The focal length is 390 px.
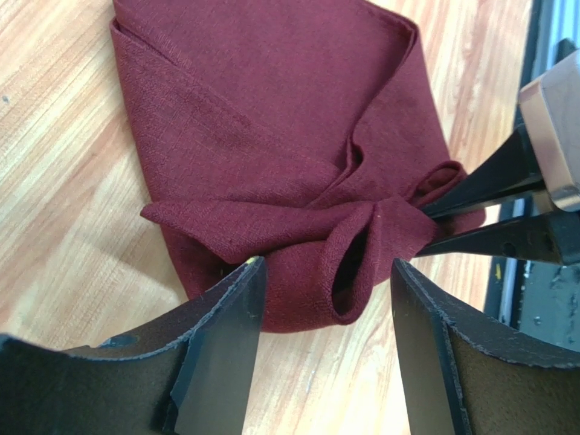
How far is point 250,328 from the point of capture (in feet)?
0.395

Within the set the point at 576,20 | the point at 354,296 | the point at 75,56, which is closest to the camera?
the point at 354,296

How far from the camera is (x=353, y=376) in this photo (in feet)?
0.731

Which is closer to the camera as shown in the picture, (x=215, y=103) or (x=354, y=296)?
(x=354, y=296)

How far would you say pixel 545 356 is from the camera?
0.059 m

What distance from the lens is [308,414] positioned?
20.7cm

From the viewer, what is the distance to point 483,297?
0.930 feet

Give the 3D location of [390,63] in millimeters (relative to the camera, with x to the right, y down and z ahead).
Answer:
(79, -120, 301)

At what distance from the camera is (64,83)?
0.204 meters

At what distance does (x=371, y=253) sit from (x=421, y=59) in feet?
0.628

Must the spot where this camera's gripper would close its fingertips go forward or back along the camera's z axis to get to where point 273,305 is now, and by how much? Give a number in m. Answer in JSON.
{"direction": "forward", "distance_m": 0.031}

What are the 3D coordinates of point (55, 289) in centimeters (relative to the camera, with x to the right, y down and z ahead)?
(-10.0, 3.1, 17.8)

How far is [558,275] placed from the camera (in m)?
0.323

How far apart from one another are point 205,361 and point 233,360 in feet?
0.077

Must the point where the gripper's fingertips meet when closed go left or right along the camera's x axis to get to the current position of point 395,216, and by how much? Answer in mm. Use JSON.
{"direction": "right", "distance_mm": 46}

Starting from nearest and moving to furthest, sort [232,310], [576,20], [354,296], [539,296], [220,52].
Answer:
[232,310] < [354,296] < [220,52] < [539,296] < [576,20]

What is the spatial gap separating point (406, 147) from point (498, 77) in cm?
18.1

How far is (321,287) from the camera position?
164 mm

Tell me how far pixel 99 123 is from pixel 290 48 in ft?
0.437

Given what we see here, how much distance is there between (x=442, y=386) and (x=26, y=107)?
21.1 cm

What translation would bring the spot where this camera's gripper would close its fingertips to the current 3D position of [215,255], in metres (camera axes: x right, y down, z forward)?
(-0.051, -0.001, 0.053)

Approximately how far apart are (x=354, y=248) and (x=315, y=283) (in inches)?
1.40

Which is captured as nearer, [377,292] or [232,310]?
[232,310]

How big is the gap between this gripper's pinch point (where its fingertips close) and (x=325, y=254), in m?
0.024

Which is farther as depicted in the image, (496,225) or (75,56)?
(75,56)

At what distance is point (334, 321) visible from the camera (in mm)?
167

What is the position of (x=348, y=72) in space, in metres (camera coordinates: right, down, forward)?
(0.044, -0.106, 0.285)
